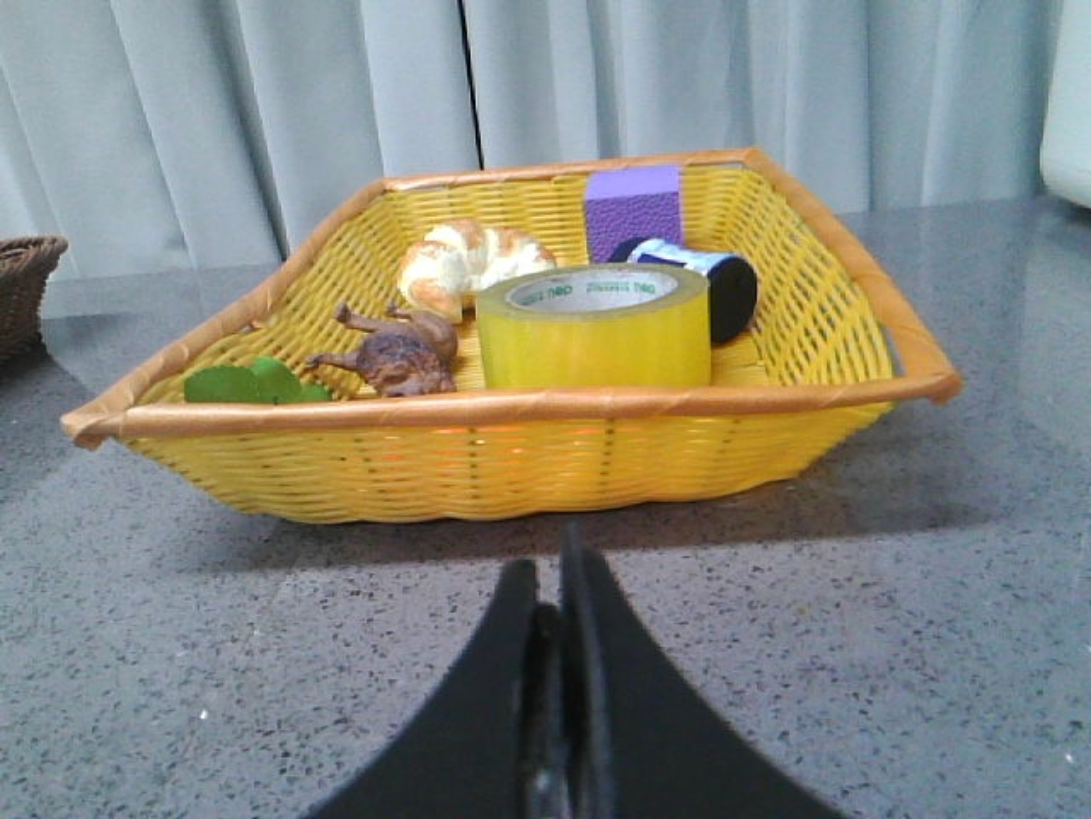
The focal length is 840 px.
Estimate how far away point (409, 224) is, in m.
0.605
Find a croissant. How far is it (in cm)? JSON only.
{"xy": [469, 260], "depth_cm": 51.8}
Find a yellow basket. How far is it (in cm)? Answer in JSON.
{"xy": [513, 451], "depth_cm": 27.7}
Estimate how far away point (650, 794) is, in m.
0.063
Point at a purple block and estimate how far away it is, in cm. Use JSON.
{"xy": [634, 209], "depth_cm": 52.1}
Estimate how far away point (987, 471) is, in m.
0.319
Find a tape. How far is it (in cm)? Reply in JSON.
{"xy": [592, 326], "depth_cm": 34.9}
